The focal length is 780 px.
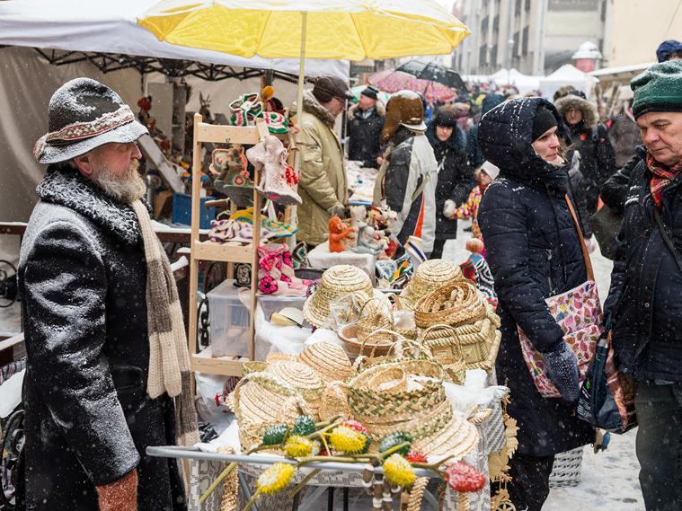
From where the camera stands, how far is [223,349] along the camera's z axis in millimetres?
4380

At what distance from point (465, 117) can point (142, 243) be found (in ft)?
45.6

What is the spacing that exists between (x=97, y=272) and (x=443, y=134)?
7.06m

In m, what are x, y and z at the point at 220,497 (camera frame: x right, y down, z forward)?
(-0.41, 0.82, 2.63)

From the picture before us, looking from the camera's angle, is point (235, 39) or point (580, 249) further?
point (235, 39)

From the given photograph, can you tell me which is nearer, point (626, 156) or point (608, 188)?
point (608, 188)

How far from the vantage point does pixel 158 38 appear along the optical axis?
513 centimetres

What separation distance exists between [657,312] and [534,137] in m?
1.02

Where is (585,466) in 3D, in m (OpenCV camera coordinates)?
(1.68, 1.45, 5.41)

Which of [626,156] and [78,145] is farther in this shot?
[626,156]

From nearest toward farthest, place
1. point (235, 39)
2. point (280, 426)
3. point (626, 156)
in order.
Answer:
point (280, 426)
point (235, 39)
point (626, 156)

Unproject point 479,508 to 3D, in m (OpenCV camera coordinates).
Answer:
(0.45, 0.83, 2.56)

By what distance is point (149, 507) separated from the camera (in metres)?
2.86

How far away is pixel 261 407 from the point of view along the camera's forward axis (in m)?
2.52

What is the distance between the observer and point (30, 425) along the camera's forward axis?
274 cm

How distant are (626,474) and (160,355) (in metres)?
3.70

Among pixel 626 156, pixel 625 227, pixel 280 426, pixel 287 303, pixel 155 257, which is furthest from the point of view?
pixel 626 156

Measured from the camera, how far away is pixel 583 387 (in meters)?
3.74

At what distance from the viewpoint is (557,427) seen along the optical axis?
3.85 m

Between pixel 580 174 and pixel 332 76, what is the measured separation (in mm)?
2449

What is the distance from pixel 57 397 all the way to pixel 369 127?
11.5m

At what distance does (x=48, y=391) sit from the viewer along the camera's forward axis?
8.31 ft

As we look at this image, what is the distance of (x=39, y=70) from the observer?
845 centimetres
